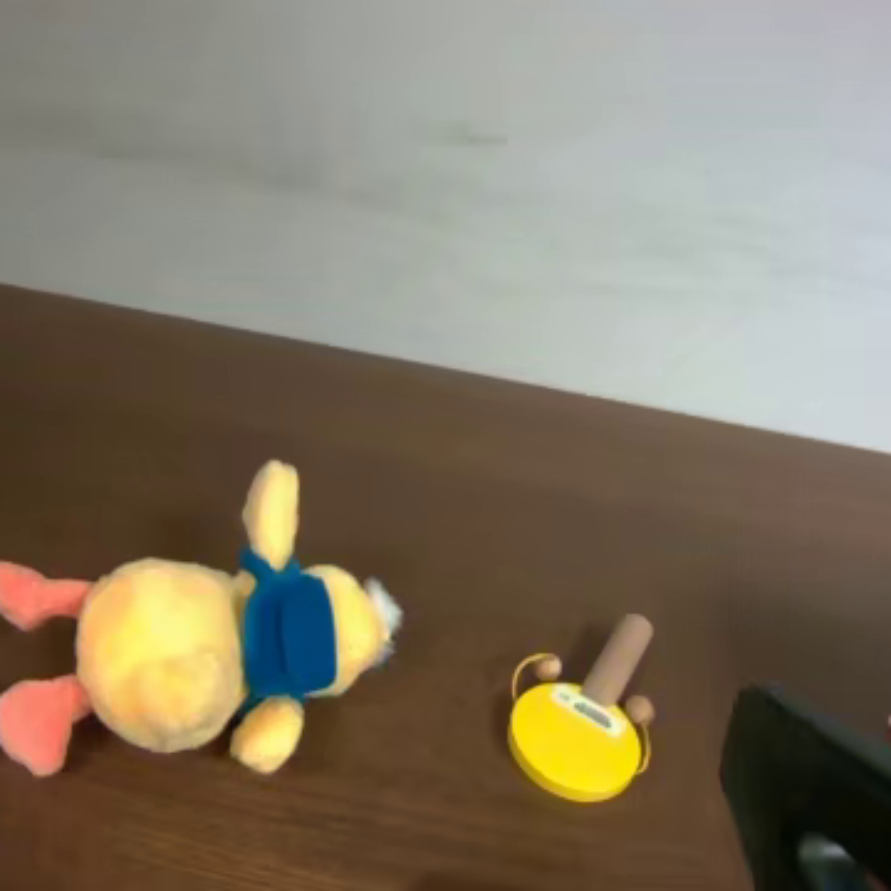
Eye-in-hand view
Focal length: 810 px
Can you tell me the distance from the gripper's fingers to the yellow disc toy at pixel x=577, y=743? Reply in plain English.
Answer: The yellow disc toy at pixel x=577, y=743 is 9.7 in away.
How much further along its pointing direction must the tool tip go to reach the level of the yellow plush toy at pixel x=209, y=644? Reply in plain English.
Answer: That'd be 5.6 in.
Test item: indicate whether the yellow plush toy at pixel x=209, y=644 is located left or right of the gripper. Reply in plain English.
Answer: Left, no doubt.
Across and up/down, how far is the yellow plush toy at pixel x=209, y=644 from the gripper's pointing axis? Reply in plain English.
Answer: To line the gripper up with the yellow plush toy at pixel x=209, y=644 in its own frame, it should move 1.9 in left and 4.2 in down.
